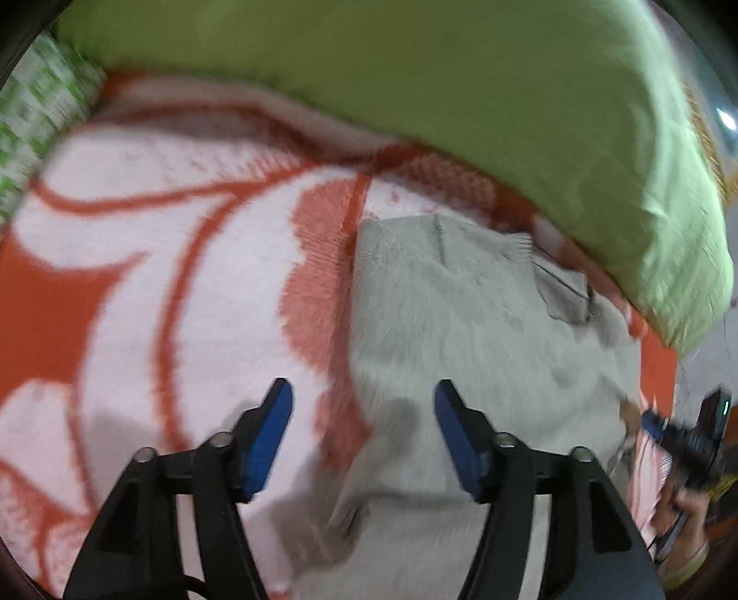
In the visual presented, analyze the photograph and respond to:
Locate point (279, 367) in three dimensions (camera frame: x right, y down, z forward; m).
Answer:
(-0.056, 0.040, 0.173)

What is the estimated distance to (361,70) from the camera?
0.197 metres

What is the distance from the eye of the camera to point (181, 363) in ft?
0.529

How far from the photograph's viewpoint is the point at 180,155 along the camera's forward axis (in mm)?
207

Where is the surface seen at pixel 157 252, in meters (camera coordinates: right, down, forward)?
(-0.170, -0.043, 0.182)

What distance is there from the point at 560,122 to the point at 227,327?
13.57 inches

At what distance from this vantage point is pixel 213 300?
0.602 ft

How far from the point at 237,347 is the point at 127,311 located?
4.03 inches

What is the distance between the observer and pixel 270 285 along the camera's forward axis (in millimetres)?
197

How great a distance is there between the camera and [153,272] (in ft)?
0.580

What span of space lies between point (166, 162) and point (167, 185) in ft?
0.108

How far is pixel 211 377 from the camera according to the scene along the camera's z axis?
0.532 ft

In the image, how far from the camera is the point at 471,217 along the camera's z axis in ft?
0.946

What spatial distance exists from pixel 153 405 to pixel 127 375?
30 millimetres

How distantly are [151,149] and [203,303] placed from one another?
0.643 feet

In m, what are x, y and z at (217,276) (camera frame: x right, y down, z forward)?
(-0.111, -0.022, 0.190)

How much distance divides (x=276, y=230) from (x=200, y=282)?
0.247 feet

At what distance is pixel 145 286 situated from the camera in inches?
6.75
